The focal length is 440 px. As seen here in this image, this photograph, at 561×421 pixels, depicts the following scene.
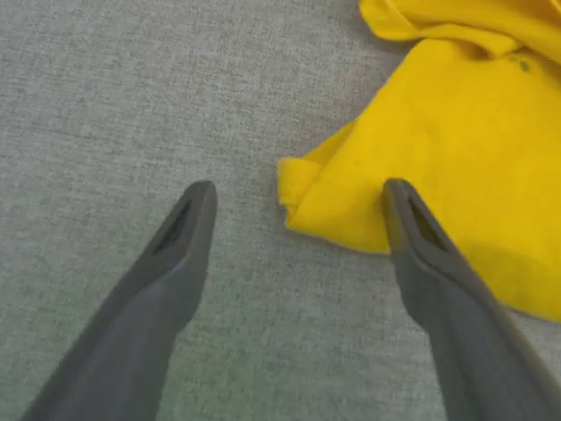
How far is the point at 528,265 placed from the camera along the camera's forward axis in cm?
11.5

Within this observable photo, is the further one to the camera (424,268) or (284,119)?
(284,119)

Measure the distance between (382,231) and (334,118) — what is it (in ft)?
0.135

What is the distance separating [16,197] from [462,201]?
0.123 meters

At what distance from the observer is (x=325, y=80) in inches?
5.56

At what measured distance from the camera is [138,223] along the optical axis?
12.1 cm

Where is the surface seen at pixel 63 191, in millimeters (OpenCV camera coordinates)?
(-61, -6, 123)

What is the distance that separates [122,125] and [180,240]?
0.060m

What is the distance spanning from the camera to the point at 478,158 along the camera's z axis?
123mm

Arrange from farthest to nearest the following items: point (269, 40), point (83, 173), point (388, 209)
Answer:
1. point (269, 40)
2. point (83, 173)
3. point (388, 209)

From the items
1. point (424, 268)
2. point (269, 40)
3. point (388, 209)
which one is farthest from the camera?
point (269, 40)

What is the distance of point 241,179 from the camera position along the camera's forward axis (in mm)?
128

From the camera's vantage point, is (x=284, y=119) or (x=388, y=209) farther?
(x=284, y=119)

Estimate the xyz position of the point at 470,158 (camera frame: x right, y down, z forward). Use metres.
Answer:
(0.054, -0.015, 0.122)

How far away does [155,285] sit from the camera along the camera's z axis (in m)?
0.079

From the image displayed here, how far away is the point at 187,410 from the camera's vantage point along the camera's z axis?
109 mm

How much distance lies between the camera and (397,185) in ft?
0.343

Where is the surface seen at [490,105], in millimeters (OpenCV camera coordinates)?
(64, -32, 129)

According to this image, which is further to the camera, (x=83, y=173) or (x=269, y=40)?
(x=269, y=40)

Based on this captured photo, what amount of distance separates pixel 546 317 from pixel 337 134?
0.076 m

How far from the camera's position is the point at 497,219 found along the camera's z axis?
0.117 meters

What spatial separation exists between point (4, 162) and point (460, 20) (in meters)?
0.146

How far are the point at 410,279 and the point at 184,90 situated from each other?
9.1 cm
